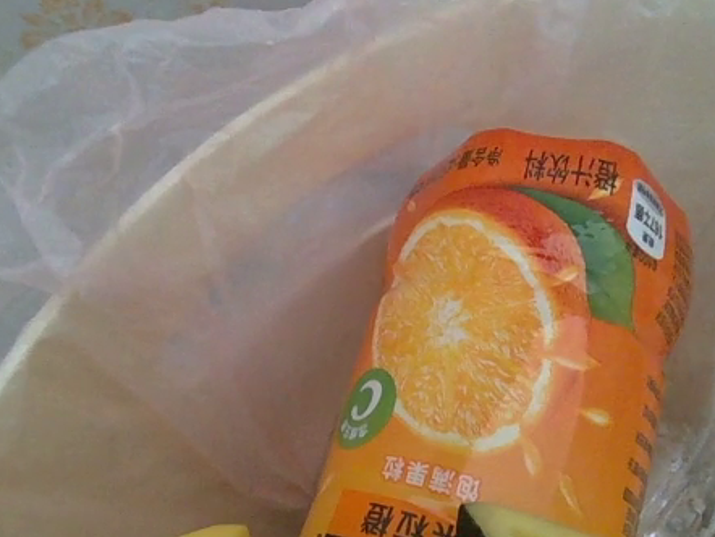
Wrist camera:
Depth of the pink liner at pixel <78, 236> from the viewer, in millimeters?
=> The pink liner at pixel <78, 236> sits about 94 mm away.
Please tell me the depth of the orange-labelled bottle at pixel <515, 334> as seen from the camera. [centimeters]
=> Its depth is about 10.9 cm.
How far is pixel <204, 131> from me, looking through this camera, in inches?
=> 3.9 in.
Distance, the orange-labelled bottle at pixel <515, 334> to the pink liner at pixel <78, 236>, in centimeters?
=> Approximately 7.2 cm.
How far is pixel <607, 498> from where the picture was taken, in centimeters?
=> Maybe 10.3 cm.
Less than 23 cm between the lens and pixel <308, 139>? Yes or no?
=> yes
